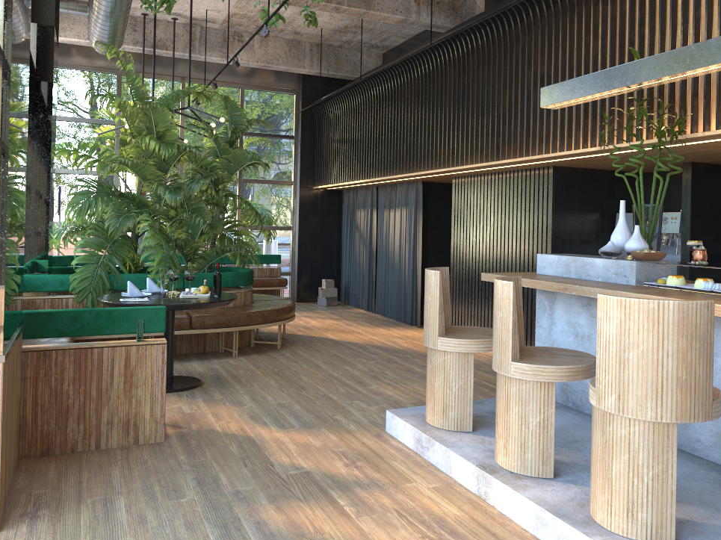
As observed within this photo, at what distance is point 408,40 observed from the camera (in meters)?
10.6

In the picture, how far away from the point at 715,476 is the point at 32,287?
602cm

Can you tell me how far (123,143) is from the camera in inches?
431

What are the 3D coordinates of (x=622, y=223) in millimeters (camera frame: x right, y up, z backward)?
(1772, 309, -4341)

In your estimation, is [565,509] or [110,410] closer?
[565,509]

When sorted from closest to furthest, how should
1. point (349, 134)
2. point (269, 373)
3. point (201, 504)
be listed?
point (201, 504), point (269, 373), point (349, 134)

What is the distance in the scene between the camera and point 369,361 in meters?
6.85

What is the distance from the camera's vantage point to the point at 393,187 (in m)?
9.96

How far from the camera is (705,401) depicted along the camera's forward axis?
8.37ft

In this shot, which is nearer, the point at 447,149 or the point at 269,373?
the point at 269,373

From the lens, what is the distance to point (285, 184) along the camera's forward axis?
1195 cm

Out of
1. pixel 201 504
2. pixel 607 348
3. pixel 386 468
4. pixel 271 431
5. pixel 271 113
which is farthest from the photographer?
pixel 271 113

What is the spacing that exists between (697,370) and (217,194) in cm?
635

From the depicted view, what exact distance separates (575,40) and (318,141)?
22.5 ft

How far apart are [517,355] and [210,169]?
222 inches

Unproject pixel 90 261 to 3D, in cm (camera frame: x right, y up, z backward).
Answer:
(-262, 10, -675)

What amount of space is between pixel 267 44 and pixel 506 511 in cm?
925

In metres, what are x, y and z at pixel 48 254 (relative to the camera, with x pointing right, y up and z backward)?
(-3.03, 0.17, -6.80)

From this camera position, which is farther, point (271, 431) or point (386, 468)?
point (271, 431)

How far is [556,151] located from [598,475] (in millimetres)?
3518

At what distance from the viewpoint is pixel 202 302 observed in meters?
5.39

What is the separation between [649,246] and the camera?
428cm

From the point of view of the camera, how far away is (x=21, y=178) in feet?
12.1
